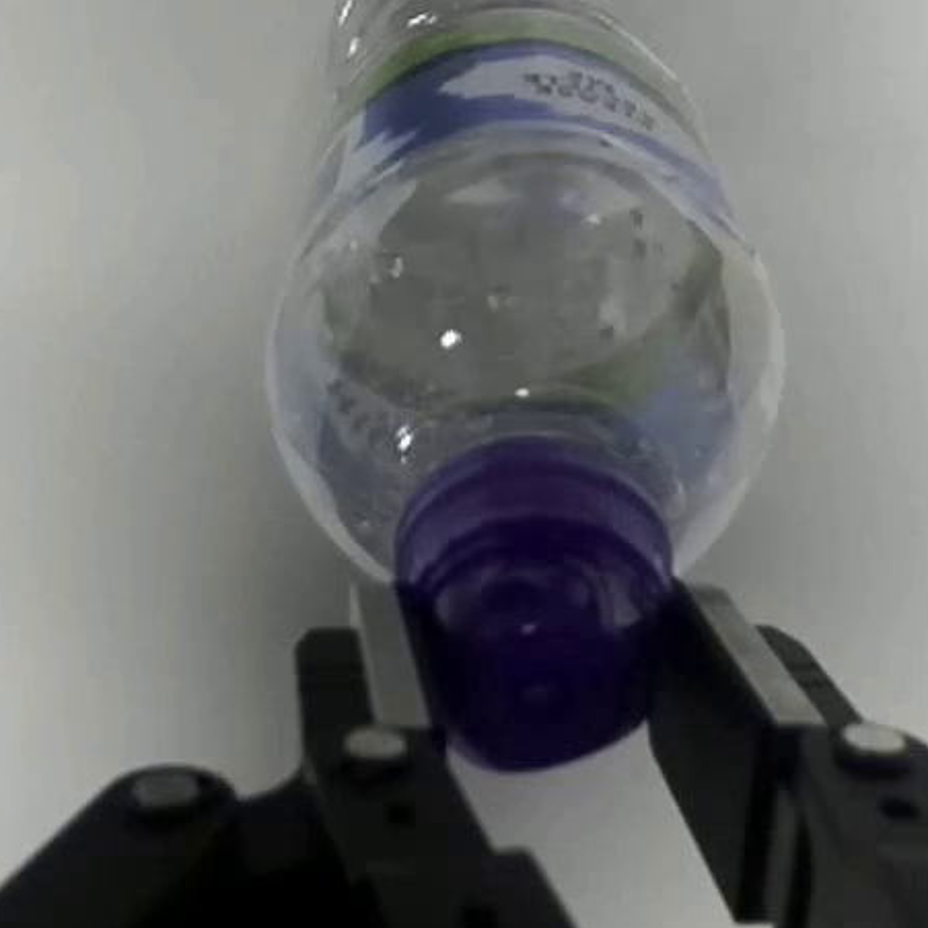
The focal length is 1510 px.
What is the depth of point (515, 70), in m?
0.210
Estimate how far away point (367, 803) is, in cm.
12.3
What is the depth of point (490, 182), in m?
0.192
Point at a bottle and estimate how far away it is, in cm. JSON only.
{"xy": [527, 287], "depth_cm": 19.1}
